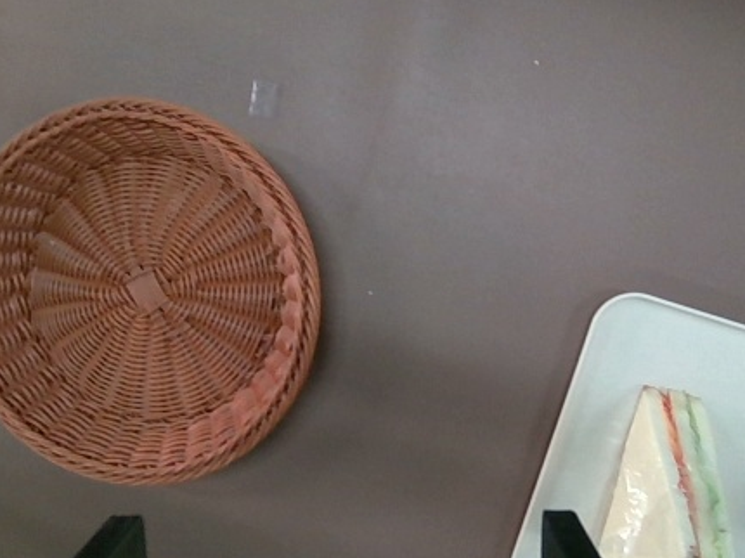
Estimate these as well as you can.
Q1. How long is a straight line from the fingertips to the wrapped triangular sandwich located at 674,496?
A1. 15.0 in

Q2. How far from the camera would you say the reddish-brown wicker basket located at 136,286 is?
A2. 21.8 in

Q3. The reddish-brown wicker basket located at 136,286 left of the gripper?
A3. yes

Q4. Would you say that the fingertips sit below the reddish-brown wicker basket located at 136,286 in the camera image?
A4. yes

